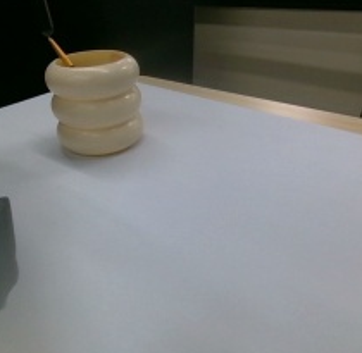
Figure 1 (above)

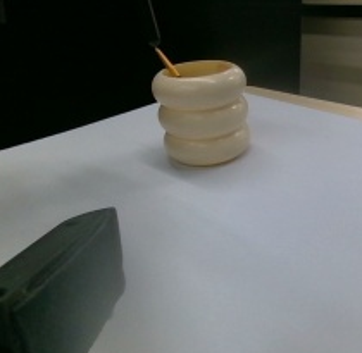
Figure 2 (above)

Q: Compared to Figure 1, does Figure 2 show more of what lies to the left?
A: yes
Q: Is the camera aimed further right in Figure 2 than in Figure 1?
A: no
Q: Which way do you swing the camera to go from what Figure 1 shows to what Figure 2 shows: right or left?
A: left
